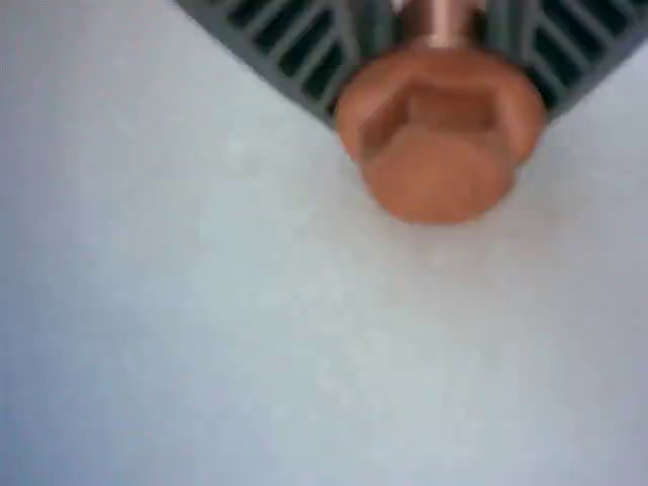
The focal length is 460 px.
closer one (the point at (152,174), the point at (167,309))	the point at (152,174)
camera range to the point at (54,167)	12.6 centimeters
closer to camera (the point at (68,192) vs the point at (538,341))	the point at (68,192)
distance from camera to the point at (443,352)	15.9 centimeters
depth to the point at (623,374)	16.2 centimeters
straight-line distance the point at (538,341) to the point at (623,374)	3.6 centimeters
